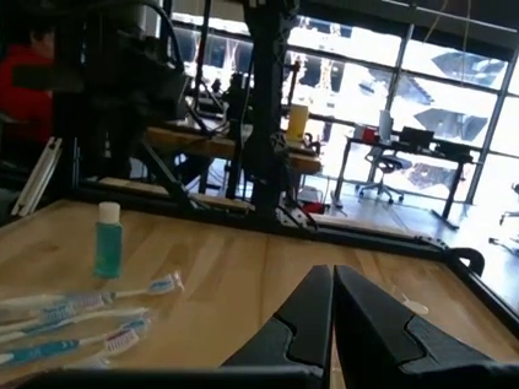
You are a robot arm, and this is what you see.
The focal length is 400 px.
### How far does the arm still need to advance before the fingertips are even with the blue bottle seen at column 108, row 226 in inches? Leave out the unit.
13.3

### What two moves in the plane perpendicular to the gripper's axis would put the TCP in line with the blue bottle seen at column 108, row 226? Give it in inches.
left by 9.4, then down by 4.7

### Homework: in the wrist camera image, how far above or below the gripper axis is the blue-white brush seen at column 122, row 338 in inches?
down by 7.2

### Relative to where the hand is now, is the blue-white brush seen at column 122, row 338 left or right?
left

